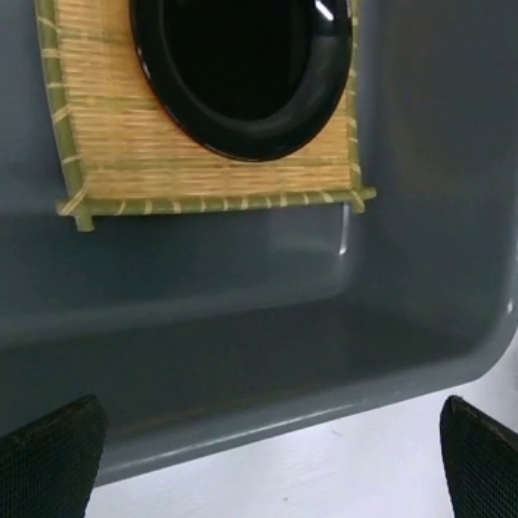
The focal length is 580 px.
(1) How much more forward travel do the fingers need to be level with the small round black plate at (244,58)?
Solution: Approx. 0.267 meters
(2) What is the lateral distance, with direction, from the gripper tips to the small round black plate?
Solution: Left: 0.025 meters
